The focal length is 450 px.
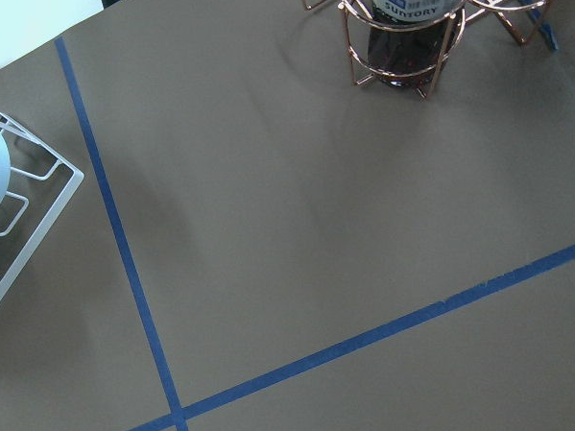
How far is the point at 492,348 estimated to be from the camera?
326mm

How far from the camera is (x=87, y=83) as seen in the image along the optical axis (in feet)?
1.458

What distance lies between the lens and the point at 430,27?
28.4 cm

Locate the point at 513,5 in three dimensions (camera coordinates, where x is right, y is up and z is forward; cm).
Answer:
(18.6, 17.3, 37.1)

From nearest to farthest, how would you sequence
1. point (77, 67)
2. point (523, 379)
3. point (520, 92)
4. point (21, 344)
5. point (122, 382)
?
point (523, 379) < point (520, 92) < point (122, 382) < point (21, 344) < point (77, 67)

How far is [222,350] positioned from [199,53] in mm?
273

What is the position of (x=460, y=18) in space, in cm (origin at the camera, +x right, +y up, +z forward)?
(12.1, 13.8, 31.6)

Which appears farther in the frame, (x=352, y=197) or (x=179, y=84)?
(x=179, y=84)

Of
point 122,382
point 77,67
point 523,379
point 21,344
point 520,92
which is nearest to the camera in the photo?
point 523,379

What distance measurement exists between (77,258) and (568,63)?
0.448 m

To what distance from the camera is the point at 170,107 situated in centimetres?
41.9

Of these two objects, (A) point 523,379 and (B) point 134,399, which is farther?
(B) point 134,399

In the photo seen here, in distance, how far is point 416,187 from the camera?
1.179 ft

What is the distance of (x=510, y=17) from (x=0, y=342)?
0.533 metres

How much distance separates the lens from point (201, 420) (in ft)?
1.185

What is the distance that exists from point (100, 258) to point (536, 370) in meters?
0.366

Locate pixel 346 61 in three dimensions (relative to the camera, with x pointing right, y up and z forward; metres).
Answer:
(0.051, 0.134, 0.391)

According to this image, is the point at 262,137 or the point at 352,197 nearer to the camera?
the point at 352,197

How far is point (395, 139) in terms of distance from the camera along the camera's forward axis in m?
0.370

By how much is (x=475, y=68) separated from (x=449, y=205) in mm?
116

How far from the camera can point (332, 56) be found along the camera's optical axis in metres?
0.395

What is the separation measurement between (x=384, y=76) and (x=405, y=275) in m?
0.158

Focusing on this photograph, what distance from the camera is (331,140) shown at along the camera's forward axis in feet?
1.250
